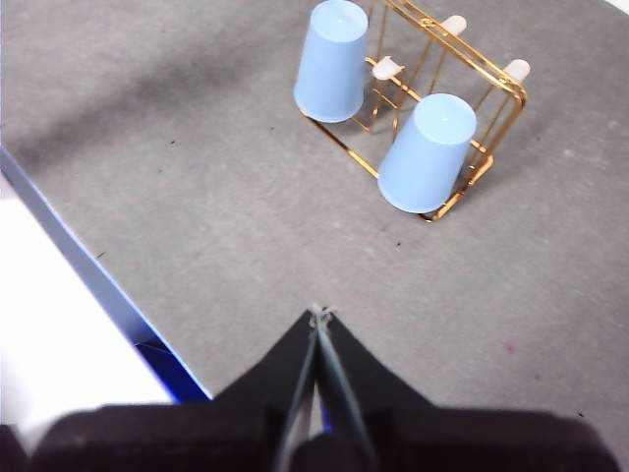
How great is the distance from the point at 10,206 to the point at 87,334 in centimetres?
18.3

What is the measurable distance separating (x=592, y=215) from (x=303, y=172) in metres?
0.348

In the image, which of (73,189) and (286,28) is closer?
(73,189)

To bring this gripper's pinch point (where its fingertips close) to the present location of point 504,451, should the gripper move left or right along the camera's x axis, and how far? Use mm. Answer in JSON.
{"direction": "right", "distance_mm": 22}

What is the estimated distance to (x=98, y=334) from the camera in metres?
0.453

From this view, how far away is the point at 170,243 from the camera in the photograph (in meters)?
0.491

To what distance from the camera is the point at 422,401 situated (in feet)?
0.274

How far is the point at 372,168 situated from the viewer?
0.539 m

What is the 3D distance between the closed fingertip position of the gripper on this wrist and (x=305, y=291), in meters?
0.349

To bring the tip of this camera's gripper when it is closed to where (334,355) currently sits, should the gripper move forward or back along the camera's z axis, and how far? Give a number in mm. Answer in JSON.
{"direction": "back", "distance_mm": 35}

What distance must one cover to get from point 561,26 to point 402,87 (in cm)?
27.2

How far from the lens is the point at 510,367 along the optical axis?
1.507ft

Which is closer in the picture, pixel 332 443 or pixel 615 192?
pixel 332 443

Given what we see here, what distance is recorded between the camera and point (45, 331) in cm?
45.1

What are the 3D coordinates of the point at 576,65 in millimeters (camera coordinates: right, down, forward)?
(353, -235, 617)

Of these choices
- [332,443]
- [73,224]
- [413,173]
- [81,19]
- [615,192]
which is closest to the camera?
[332,443]

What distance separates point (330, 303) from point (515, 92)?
0.268 m

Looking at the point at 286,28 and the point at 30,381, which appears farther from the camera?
the point at 286,28

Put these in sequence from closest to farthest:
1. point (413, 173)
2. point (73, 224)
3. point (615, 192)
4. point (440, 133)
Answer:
1. point (440, 133)
2. point (413, 173)
3. point (73, 224)
4. point (615, 192)

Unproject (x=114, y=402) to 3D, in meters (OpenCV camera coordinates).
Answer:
(-0.201, 0.163, 0.431)

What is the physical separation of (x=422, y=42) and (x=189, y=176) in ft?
1.215

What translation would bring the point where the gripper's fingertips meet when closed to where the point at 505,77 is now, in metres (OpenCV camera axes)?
(0.157, -0.161, 0.248)

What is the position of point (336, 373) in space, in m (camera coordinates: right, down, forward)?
(0.003, 0.029, 0.094)

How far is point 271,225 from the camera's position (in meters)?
0.506

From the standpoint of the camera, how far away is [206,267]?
0.483 m

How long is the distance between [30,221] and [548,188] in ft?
1.983

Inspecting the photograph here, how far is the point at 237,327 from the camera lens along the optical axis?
461 millimetres
